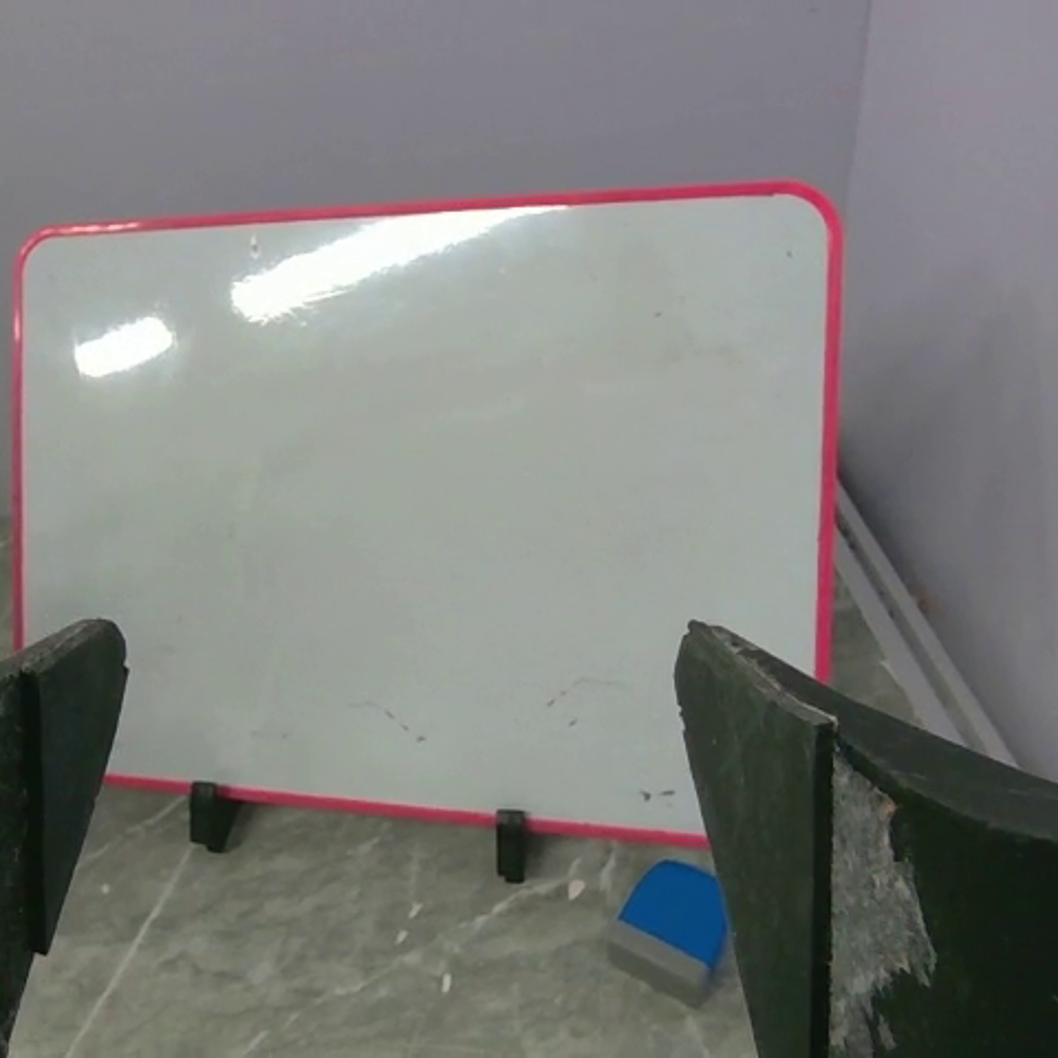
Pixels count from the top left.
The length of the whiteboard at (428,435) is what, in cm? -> 41.2 cm
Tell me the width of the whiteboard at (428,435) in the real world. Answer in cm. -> 29.3 cm
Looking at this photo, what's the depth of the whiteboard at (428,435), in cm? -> 46.0 cm
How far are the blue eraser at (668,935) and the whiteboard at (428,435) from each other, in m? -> 0.248 m
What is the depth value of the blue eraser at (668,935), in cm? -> 40.9 cm
